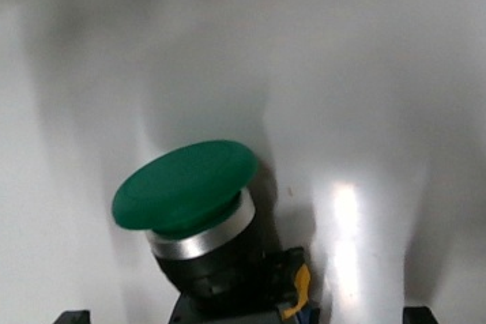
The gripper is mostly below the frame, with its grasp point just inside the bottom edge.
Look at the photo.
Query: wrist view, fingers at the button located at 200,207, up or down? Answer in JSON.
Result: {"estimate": "up"}
